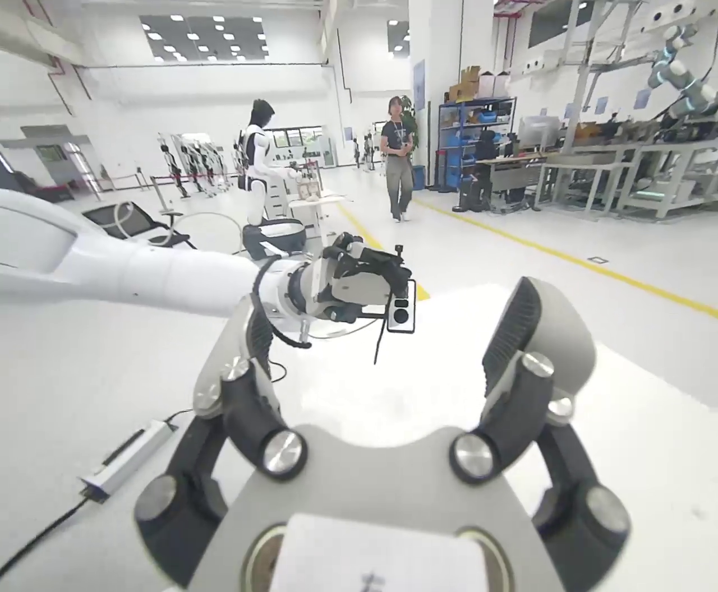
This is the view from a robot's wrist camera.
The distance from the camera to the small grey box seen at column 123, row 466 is 0.94 metres.
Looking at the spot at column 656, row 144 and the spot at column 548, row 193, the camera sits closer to the spot at column 656, row 144.
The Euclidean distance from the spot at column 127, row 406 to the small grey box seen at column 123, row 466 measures 0.42 metres.
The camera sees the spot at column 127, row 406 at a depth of 1.25 metres.
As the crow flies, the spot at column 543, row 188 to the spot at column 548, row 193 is 0.14 metres.
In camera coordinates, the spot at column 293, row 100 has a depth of 5.73 metres.
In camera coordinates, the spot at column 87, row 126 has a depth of 4.79 metres.
